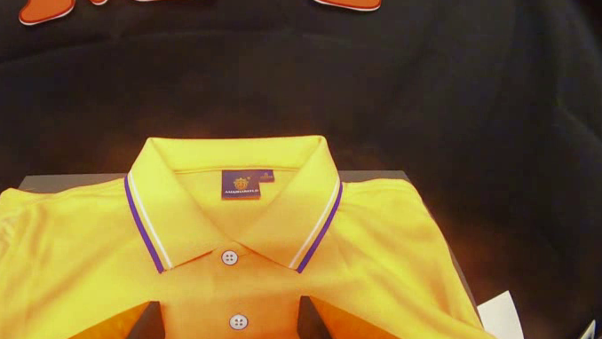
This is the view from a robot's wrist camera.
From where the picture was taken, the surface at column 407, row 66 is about 579 mm away.
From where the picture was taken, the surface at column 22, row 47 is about 295 mm away.
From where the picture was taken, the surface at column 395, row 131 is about 701 mm away.
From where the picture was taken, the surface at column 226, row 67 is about 490 mm away.
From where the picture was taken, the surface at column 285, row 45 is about 487 mm away.
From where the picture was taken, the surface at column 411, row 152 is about 766 mm away.
